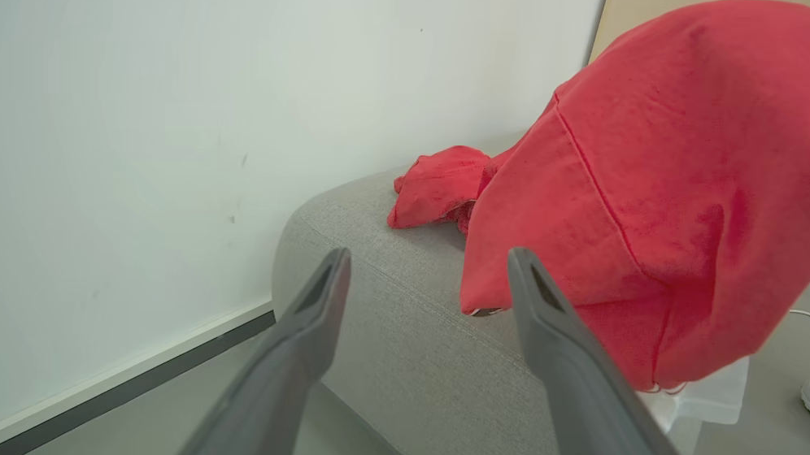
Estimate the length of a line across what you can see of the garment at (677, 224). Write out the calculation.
Physical size ≈ 16.3 cm
Edge pixels: (582, 70), (755, 350)
Size in pixels = √((755 − 582)² + (350 − 70)²) = 329 px
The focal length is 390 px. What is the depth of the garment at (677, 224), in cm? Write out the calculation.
Distance = focal length × physical size ÷ size in pixels = 390 × 16.3 ÷ 329 = 19.3 cm
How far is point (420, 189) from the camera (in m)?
0.451
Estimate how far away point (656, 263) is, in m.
0.180
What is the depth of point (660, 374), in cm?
18.9
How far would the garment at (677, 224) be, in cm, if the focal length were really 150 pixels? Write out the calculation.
Distance = focal length × physical size ÷ size in pixels = 150 × 16.3 ÷ 329 = 7.4 cm
